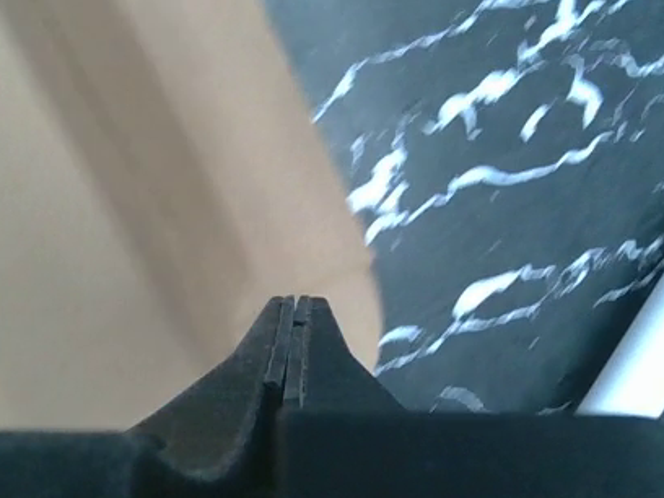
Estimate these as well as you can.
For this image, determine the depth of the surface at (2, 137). 21.2 centimetres
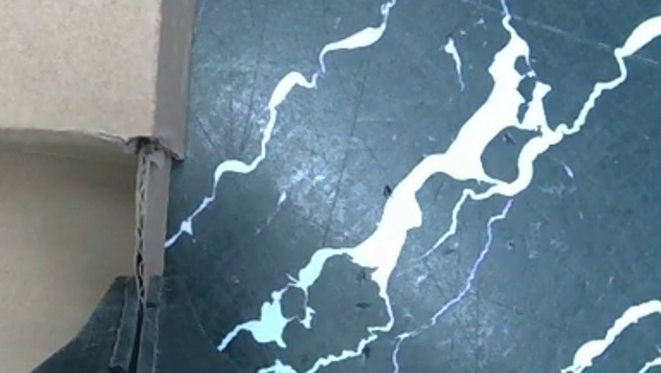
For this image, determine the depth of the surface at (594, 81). 18.2 centimetres
